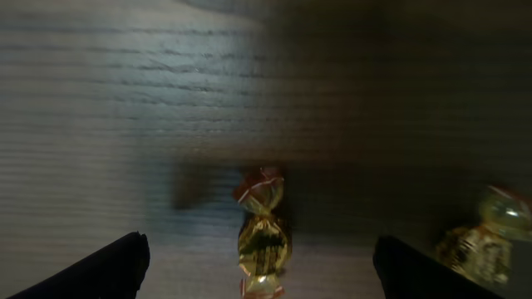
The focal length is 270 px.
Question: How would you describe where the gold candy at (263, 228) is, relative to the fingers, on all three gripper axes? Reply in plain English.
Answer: To get to the gold candy at (263, 228): 0.0 inches to the left, 0.1 inches up and 0.0 inches forward.

